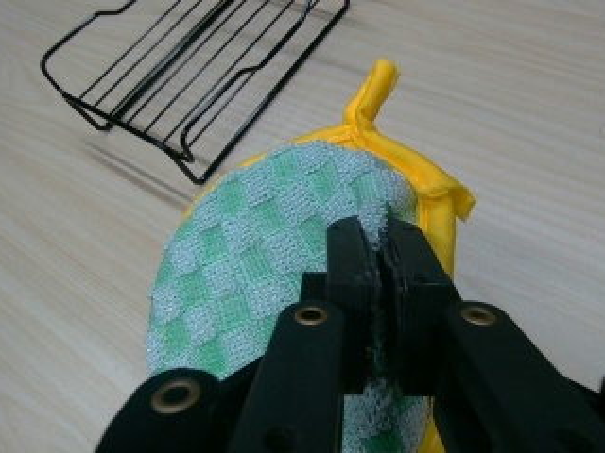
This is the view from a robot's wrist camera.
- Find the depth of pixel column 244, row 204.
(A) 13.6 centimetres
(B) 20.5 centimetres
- A
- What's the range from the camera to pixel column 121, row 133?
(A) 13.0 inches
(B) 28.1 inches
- A
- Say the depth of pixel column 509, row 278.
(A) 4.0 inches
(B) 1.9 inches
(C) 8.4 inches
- C
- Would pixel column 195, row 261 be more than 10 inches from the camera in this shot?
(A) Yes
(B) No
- B
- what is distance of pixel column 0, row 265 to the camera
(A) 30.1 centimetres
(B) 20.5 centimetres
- A
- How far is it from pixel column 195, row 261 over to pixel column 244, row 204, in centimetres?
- 2.4 centimetres
